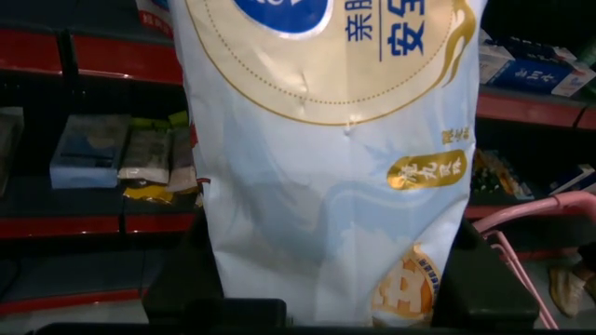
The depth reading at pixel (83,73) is 341 mm.
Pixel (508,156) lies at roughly 1113 mm from the camera.
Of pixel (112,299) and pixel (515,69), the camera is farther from pixel (112,299).
